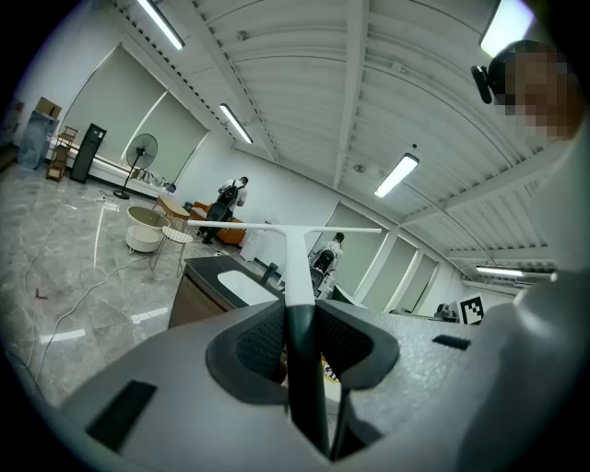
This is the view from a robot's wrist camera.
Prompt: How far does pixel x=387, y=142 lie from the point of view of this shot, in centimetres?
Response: 146.4 centimetres

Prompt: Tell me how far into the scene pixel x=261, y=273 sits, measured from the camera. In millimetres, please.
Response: 3089 millimetres

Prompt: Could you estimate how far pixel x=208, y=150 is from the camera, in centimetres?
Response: 354.6 centimetres

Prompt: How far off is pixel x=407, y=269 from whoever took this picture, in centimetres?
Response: 306.8 centimetres

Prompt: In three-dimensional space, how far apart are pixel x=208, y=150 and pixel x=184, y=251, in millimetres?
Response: 3440 millimetres

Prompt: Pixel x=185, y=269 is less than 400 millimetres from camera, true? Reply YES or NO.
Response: NO

